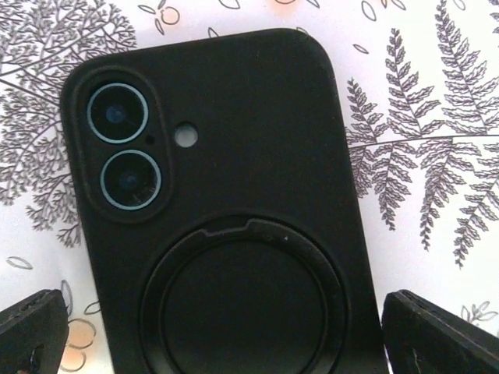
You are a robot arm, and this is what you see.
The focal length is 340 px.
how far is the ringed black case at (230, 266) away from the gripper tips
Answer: Looks like 1.3 centimeters.
